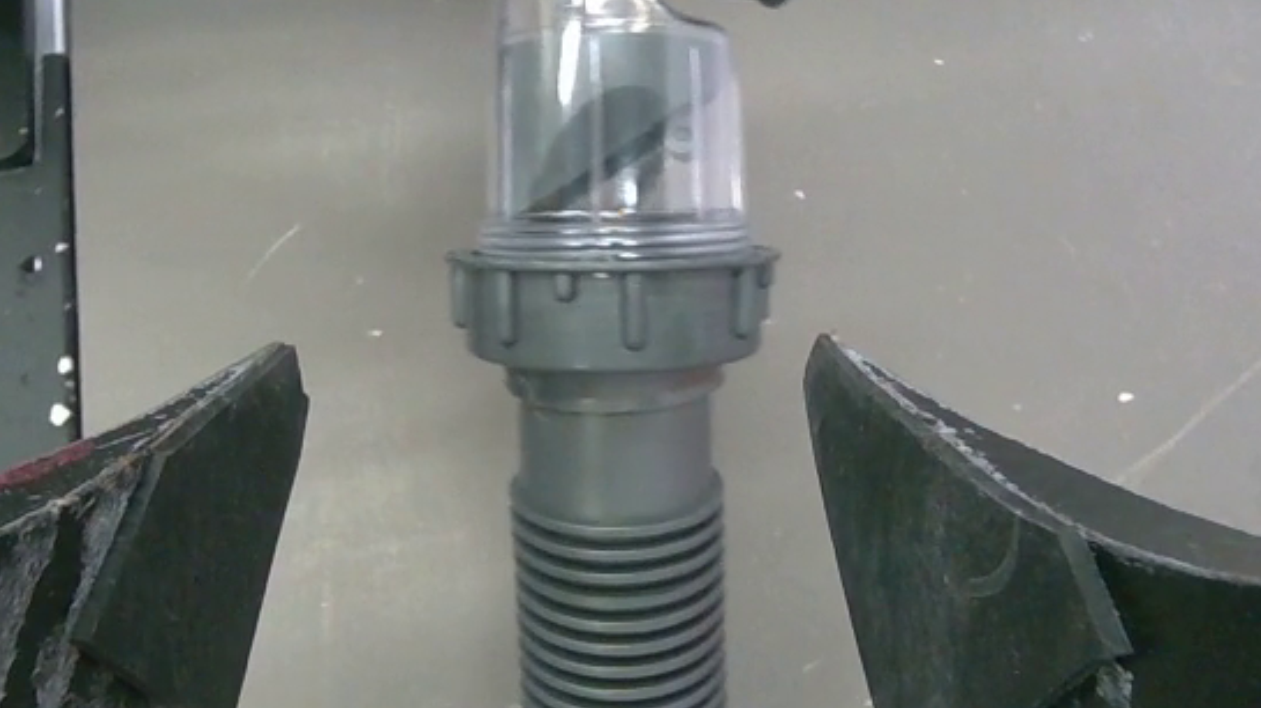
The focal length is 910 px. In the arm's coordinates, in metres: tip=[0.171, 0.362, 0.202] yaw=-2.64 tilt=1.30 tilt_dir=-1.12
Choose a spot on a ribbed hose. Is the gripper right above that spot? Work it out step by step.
Ribbed hose: at (618, 602)
Where the gripper would land: (544, 386)
Gap right in the image ≈ 0.016 m
Gap up in the image ≈ -0.035 m
Image right, in the arm's axes = (cos(yaw), sin(yaw)) = (cos(-2.64), sin(-2.64)) = (-0.877, -0.481)
Image up, in the arm's axes = (-sin(yaw), cos(yaw)) = (0.481, -0.877)
Move = gap right × image right + gap up × image up = 0.016 × (-0.877, -0.481) + (-0.035) × (0.481, -0.877) = (-0.031, 0.023) m
Goal = tip + move = (0.171, 0.362) + (-0.031, 0.023) = (0.140, 0.385) m
Length of the move = √((-0.031)² + 0.023²) = 0.039 m
Lined up (within 0.02 m)? 0.039 ≥ 0.02, so no
